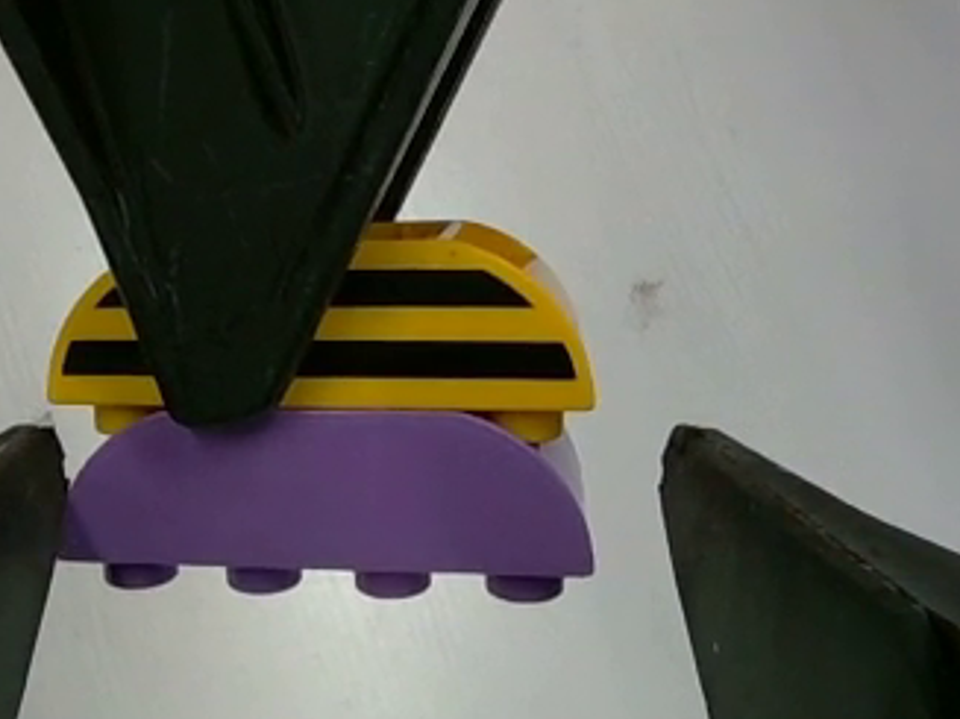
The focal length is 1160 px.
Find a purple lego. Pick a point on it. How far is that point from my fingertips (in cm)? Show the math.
Where the fingertips would meet: pixel (357, 450), depth ~ 14.9 cm
Purple lego: pixel (383, 497), depth ~ 12.8 cm
Ahead = object depth - fingertip depth = 12.8 - 14.9 = -2.1 cm
Right of the fingertips ~ 0.3 cm
Down from the fingertips ~ 0.2 cm
Distance = sqrt(ahead**2 + right**2 + down**2) = sqrt((-2.1)**2 + 0.3**2 + 0.2**2) = 2.1 cm
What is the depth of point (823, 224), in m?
0.47
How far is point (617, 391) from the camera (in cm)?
42.3
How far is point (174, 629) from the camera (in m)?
0.36
